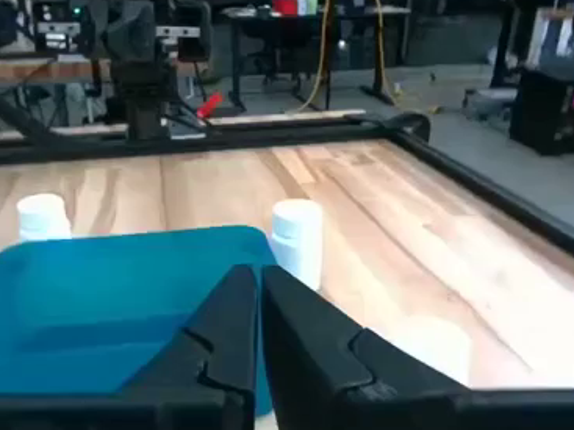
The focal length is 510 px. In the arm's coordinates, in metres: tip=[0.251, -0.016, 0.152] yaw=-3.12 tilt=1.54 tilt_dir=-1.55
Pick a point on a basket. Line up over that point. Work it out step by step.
Basket: pixel (99, 302)
Where the gripper would land: below the image
Gap right in the image ≈ -0.097 m
Gap up in the image ≈ 0.191 m
Image right, in the arm's axes = (cos(yaw), sin(yaw)) = (cos(-3.12), sin(-3.12)) = (-1.000, -0.022)
Image up, in the arm's axes = (-sin(yaw), cos(yaw)) = (0.022, -1.000)
Move = gap right × image right + gap up × image up = -0.097 × (-1.000, -0.022) + 0.191 × (0.022, -1.000) = (0.101, -0.189) m
Target = tip + move = (0.251, -0.016) + (0.101, -0.189) = (0.352, -0.205) m
Length of the move = √(0.101² + (-0.189)²) = 0.214 m
Already lined up (within 0.02 m)? 0.214 ≥ 0.02, so no
